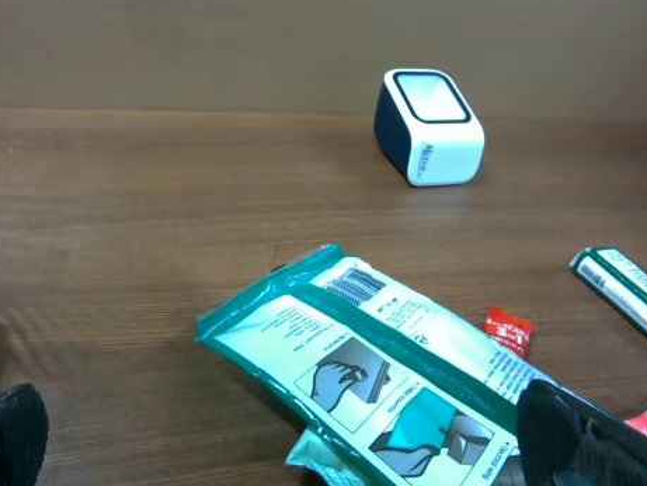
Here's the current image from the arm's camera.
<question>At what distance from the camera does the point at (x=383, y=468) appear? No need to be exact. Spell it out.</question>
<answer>twenty centimetres</answer>
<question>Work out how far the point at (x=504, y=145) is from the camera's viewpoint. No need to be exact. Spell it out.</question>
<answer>sixty-two centimetres</answer>
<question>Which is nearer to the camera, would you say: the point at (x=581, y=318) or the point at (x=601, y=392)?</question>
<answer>the point at (x=601, y=392)</answer>
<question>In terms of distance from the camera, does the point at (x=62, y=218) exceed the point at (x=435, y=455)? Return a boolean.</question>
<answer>true</answer>
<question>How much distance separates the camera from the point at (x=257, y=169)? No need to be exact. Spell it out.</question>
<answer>forty-eight centimetres</answer>
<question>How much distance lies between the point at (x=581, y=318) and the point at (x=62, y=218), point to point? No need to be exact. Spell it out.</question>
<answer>forty-three centimetres</answer>
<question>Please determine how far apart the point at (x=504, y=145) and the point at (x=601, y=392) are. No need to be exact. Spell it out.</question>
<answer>thirty-nine centimetres</answer>
